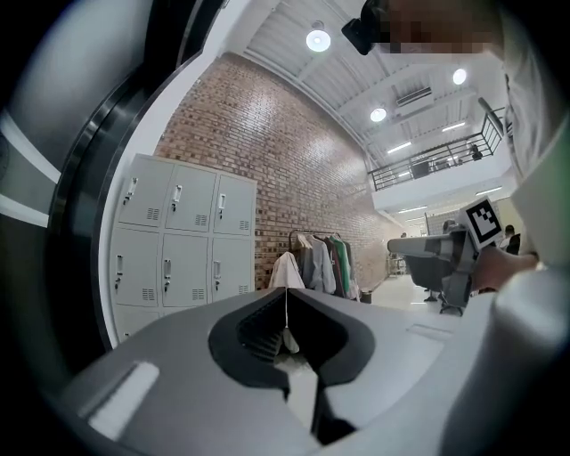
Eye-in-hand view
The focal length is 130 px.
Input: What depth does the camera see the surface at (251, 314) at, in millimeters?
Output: 68
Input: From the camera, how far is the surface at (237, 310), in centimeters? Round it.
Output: 7
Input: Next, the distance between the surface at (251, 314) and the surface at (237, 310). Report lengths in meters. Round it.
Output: 0.01
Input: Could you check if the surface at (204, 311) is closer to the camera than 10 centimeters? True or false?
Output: true
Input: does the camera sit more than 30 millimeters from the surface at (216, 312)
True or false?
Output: true
